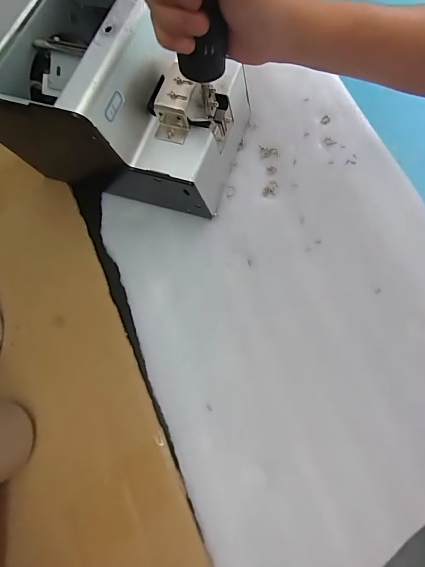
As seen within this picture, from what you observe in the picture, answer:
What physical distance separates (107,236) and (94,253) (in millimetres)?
19

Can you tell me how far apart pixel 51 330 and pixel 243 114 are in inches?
10.48

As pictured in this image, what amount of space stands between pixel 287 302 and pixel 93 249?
0.610 feet

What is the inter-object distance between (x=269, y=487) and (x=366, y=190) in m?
0.249

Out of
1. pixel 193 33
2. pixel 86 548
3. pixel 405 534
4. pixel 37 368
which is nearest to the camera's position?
pixel 193 33

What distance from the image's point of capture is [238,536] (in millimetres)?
296

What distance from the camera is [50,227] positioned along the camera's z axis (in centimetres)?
37.5

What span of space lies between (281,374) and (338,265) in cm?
10.2

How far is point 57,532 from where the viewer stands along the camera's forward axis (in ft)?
1.039

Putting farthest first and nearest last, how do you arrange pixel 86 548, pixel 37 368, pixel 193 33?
pixel 37 368 > pixel 86 548 > pixel 193 33

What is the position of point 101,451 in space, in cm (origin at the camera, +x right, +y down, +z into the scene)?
(-7.9, 12.0, 32.5)

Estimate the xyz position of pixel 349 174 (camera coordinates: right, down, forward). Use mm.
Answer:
(131, -104, 327)

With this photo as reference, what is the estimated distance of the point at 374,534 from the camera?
27.7 centimetres

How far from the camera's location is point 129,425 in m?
0.327

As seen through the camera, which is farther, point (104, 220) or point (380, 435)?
point (104, 220)

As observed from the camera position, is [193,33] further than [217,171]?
No

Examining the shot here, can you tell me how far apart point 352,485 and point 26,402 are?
25.7 cm

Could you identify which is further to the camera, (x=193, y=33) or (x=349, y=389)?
(x=349, y=389)

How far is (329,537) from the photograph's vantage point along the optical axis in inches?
11.12

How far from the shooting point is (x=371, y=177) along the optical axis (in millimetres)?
322

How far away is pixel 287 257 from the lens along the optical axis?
1.069 ft

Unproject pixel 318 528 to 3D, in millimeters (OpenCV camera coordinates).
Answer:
(76, 162, 285)

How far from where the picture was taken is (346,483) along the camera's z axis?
11.32 inches
